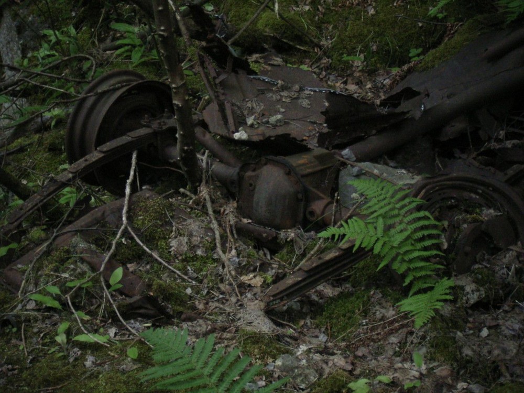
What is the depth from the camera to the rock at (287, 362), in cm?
256.4
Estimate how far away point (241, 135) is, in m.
4.355
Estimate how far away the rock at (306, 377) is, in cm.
246.7
